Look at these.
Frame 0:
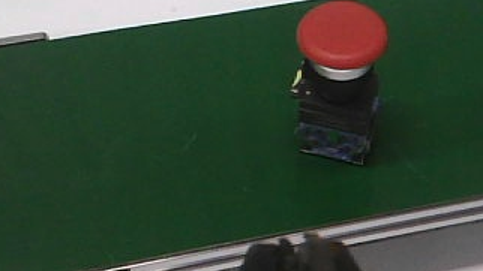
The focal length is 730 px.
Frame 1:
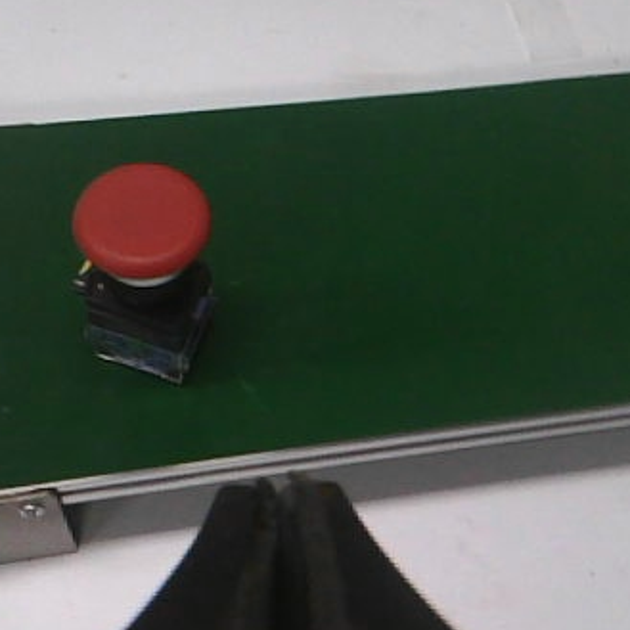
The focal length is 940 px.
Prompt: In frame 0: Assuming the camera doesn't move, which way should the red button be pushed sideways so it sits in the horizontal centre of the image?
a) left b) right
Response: a

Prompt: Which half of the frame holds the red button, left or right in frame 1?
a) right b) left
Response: b

